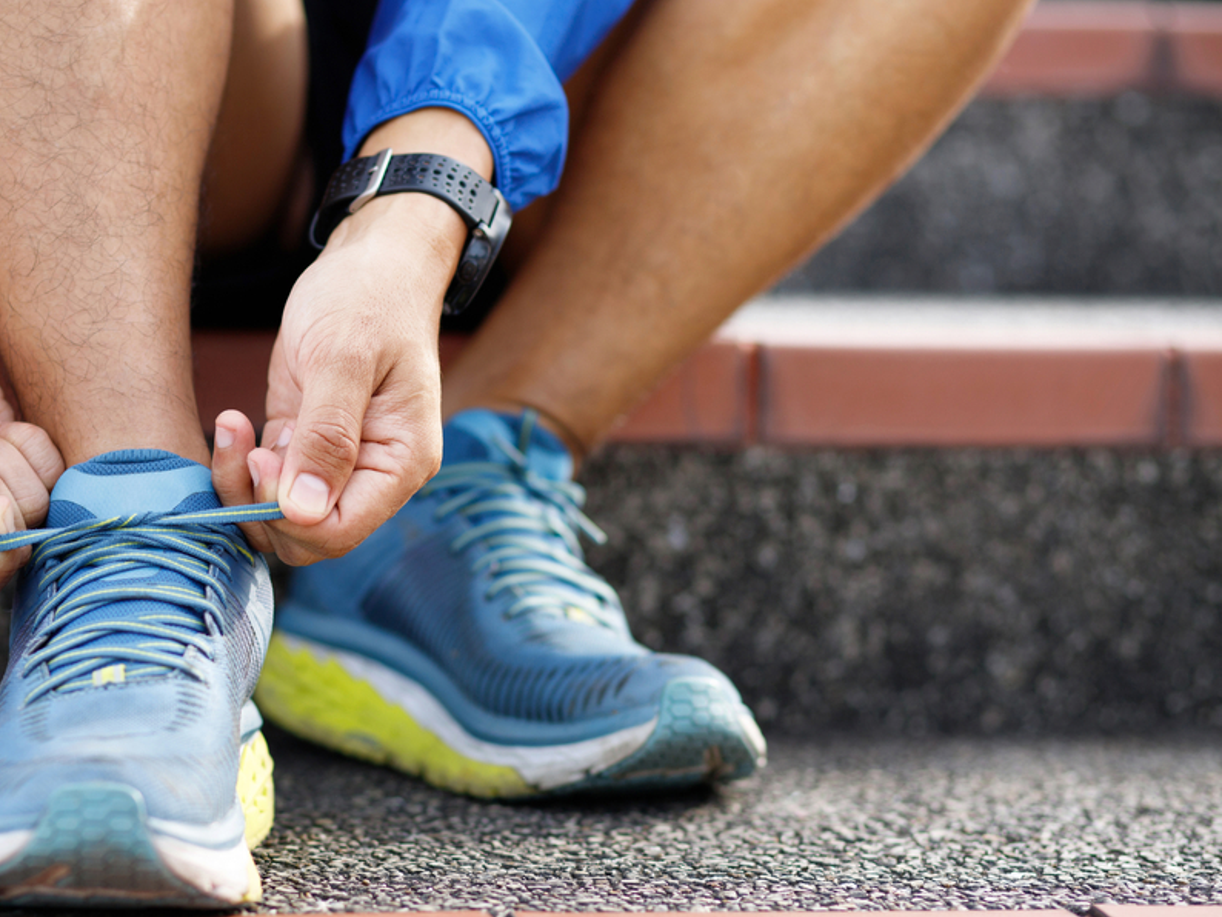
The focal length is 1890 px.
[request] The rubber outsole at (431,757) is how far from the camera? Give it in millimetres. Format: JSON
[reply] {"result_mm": 872}
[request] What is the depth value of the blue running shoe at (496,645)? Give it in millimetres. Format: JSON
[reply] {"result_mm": 860}
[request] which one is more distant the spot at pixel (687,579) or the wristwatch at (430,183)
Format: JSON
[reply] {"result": "spot at pixel (687,579)"}
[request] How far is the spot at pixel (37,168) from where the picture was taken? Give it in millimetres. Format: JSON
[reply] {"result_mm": 739}
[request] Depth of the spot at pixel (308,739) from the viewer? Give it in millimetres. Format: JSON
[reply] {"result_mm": 938}
